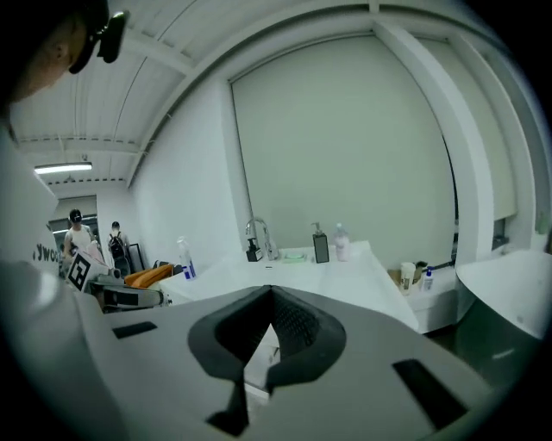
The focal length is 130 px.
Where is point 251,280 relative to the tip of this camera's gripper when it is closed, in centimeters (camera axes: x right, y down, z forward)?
(-9.7, 20.5, 44.1)

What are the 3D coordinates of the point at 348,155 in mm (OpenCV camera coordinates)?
(463, -426, 708)

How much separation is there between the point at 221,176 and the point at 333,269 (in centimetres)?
93.5

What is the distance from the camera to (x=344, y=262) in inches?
20.71

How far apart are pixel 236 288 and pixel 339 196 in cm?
76.7

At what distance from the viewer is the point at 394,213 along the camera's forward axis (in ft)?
2.11

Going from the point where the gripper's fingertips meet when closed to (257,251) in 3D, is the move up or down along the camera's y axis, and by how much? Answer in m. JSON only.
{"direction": "down", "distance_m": 0.115}

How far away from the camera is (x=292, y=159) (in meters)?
0.85

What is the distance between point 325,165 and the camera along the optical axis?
77.5 centimetres

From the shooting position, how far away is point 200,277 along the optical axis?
0.63m

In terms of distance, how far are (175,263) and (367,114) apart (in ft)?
8.09

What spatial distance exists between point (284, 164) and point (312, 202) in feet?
1.13

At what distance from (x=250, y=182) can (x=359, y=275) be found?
0.94 metres

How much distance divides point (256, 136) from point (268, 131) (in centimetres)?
11.1

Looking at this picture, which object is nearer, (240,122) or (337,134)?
(337,134)

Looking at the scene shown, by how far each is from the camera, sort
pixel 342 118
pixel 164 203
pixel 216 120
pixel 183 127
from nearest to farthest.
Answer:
1. pixel 342 118
2. pixel 216 120
3. pixel 183 127
4. pixel 164 203

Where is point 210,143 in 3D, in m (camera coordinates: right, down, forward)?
(-0.530, -0.658, 0.918)

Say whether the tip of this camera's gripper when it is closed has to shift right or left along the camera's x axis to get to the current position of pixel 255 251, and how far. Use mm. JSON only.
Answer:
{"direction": "left", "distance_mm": 104}

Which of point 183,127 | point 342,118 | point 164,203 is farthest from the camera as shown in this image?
point 164,203

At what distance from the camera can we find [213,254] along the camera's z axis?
103.7 cm

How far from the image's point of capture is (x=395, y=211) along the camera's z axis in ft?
2.10

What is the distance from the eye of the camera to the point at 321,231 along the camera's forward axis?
586 millimetres

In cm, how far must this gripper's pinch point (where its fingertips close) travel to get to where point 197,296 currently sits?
49.4

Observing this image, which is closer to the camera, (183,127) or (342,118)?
(342,118)

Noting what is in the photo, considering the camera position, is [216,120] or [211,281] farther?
[216,120]

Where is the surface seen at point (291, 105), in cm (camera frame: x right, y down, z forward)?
(12.9, -88.2, 77.9)

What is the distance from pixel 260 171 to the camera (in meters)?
0.97
